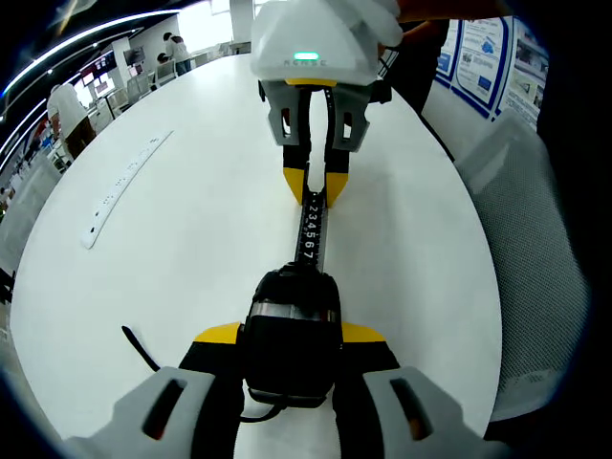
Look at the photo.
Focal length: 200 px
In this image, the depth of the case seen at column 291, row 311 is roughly 3.1in.
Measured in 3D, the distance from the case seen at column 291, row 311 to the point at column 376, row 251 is 5.3in.
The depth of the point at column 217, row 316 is 6.0in.
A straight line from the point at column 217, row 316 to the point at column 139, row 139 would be 19.1in long.
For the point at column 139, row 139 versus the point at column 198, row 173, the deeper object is the point at column 139, row 139.
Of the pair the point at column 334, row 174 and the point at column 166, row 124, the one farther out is the point at column 166, row 124.
